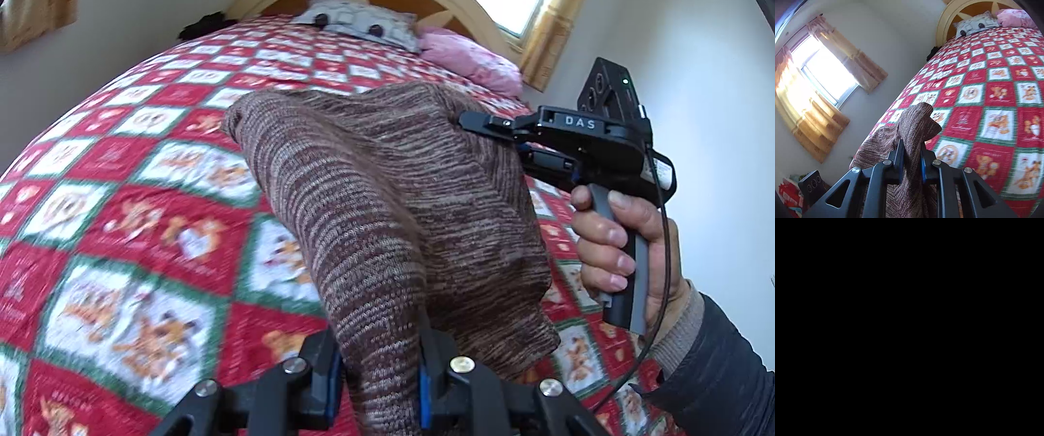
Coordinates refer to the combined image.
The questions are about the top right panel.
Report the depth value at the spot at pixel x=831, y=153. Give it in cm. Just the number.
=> 102.6
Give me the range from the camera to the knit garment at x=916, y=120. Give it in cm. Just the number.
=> 11.2
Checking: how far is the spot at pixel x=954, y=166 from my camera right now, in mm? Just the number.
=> 178
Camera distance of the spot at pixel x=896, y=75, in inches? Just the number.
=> 60.6
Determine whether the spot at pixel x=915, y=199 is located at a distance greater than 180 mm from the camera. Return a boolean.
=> false
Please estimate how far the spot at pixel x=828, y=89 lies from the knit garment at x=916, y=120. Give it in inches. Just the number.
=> 60.2
